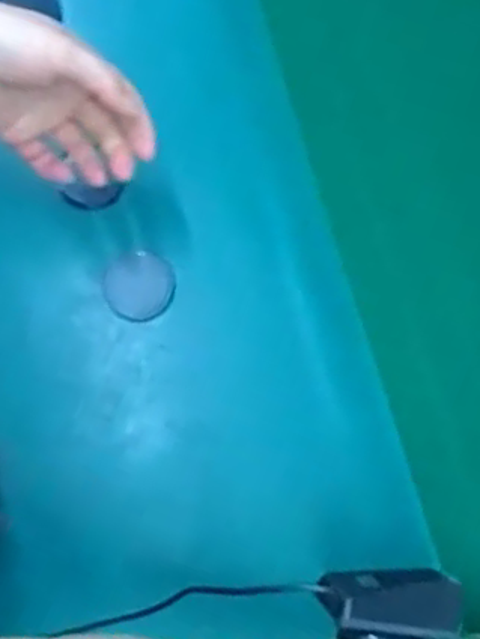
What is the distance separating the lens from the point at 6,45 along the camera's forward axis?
0.457 meters

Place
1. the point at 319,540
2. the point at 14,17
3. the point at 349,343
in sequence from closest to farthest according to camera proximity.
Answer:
1. the point at 14,17
2. the point at 319,540
3. the point at 349,343

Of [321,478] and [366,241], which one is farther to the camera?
[366,241]

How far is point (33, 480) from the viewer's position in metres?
0.588

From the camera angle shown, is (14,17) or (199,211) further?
(199,211)

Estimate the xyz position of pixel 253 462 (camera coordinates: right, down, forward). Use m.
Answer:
(0.009, 0.100, 0.600)

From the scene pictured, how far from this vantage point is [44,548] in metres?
0.564

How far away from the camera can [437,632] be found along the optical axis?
433 mm

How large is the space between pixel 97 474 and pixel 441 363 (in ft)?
0.881

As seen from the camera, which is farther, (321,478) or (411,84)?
(411,84)

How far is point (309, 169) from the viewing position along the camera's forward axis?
66.6 cm

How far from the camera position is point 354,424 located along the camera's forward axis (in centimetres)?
61.4

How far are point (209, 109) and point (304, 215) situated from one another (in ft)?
0.362

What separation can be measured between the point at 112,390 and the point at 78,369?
29 millimetres

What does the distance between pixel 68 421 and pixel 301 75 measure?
319mm

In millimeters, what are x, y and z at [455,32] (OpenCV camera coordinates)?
(167, -225, 698)

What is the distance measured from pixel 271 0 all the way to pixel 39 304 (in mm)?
301

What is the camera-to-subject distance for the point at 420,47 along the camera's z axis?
69.1 cm

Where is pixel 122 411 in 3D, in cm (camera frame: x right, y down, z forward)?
(-8.4, 6.6, 61.0)

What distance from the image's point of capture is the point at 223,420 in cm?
61.0

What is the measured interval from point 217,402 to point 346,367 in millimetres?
98

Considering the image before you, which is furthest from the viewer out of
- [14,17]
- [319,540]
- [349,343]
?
[349,343]

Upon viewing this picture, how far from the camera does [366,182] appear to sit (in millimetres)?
664
